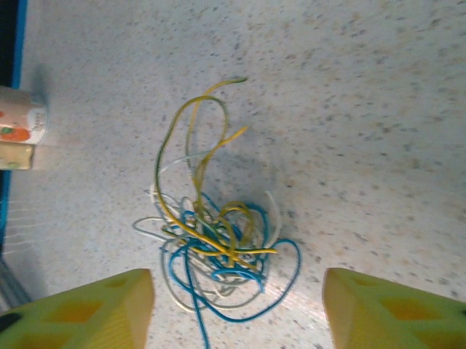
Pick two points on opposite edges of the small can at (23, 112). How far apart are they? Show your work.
True size: about 6.9 cm
Endpoints: (23, 91), (23, 142)
Size in pixels = 142 - 91 = 51 px
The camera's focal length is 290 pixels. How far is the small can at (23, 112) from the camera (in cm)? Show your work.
Depth = focal length * true size / size in pixels = 290 * 6.9 / 51 = 39.2 cm
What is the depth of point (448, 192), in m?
0.12
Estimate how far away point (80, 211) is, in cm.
32.8
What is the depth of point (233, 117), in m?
0.19
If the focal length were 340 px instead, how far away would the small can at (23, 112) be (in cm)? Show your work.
Depth = focal length * true size / size in pixels = 340 * 6.9 / 51 = 46.0 cm
